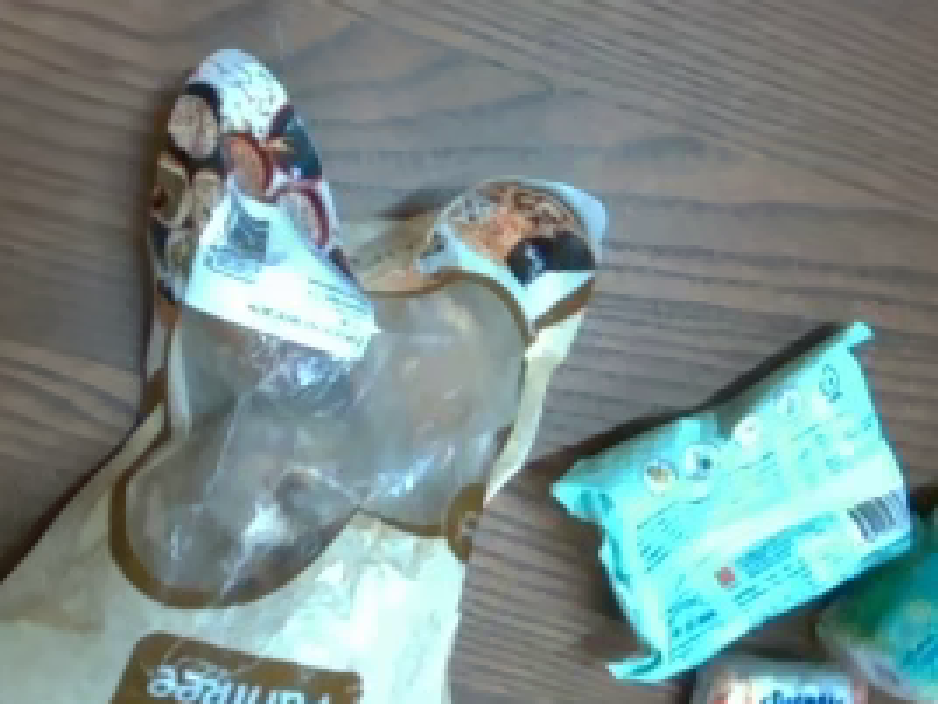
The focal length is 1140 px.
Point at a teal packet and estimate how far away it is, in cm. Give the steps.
Location: (743, 502)
Edge pixels: (697, 415), (796, 608)
Apparent size = sqrt((796 - 697)**2 + (608 - 415)**2) = 217 px
True size ~ 6.9 cm
Distance from the camera = focal length * true size / apparent size = 1140 * 6.9 / 217 = 36.2 cm
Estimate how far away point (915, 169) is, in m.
0.382
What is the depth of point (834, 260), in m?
0.379
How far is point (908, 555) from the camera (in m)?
0.366
